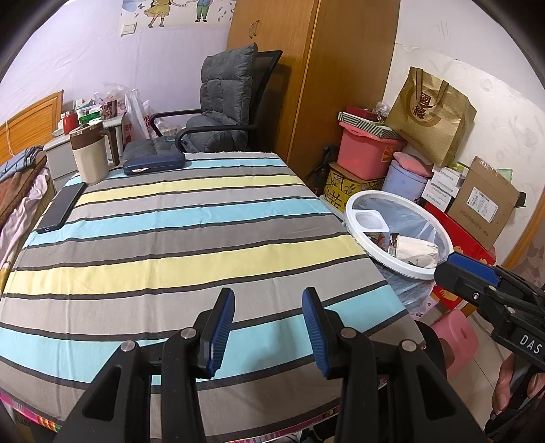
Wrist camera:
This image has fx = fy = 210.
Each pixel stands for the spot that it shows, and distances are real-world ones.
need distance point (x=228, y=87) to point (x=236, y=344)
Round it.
About 70 cm.
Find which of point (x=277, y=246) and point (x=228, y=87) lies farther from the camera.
It's point (x=228, y=87).
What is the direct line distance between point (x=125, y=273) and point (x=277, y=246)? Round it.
20 cm or so.
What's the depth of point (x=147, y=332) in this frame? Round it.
It's about 16 cm away.
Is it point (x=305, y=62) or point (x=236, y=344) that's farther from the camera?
Probably point (x=305, y=62).
